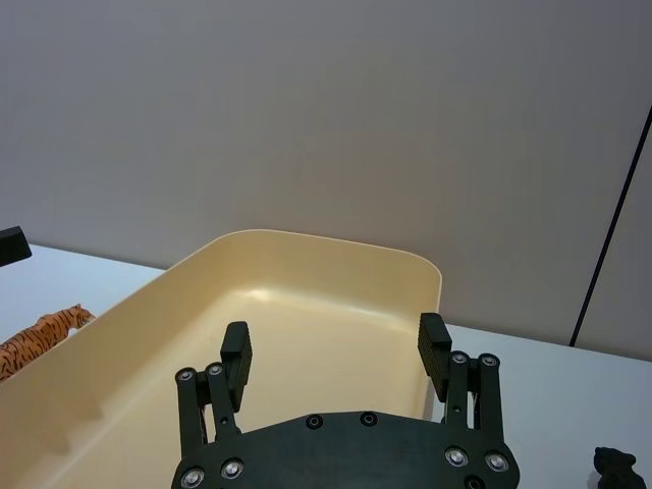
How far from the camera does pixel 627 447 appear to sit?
31.7cm

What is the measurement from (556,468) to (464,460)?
0.264 metres

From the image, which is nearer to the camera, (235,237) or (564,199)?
(564,199)

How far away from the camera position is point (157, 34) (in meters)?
0.397

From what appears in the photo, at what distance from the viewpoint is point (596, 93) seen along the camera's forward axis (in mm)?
326

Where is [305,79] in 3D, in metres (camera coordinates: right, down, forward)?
(-0.022, -0.158, 0.383)

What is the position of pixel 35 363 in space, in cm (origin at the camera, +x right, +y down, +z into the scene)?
(-20.0, 8.1, 27.0)

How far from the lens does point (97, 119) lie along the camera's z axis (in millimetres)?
462

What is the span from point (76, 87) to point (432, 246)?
43.5 cm

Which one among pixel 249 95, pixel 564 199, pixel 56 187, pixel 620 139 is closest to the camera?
pixel 620 139

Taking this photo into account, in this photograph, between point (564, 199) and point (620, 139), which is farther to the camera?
point (564, 199)

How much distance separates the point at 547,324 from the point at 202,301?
373 millimetres

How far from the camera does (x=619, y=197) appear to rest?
35.6cm

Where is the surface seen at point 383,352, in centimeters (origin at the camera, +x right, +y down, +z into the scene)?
(5.6, 10.9, 40.4)

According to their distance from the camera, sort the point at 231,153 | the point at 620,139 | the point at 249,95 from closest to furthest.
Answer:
the point at 620,139
the point at 249,95
the point at 231,153

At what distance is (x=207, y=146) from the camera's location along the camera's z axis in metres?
0.443

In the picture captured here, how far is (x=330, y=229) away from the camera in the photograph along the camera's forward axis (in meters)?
0.450

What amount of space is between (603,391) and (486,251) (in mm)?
165

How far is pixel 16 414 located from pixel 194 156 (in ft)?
0.953

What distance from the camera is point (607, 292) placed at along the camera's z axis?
1.298ft

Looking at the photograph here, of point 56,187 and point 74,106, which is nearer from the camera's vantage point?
point 74,106

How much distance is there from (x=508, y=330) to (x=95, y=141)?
52.8 centimetres

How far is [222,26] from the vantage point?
379 mm
